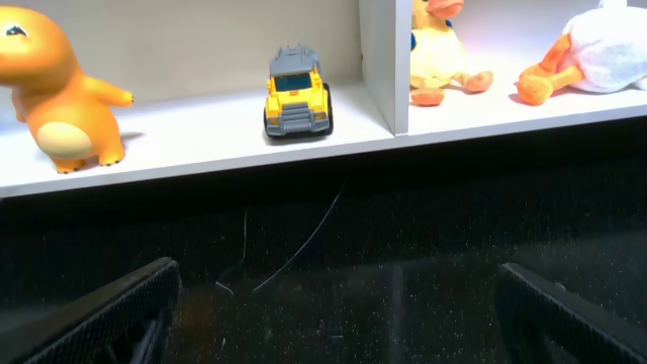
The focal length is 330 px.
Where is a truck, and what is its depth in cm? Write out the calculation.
Pixel: (297, 112)
Opposite edges: (293, 47), (299, 136)
Size in pixels = √((299 - 293)² + (136 - 47)²) = 89 px
Real size ≈ 8.3 cm
Depth = focal length × real size / size in pixels = 330 × 8.3 / 89 = 30.8 cm
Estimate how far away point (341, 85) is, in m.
0.428
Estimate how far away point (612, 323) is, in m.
0.061
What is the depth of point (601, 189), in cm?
35.3
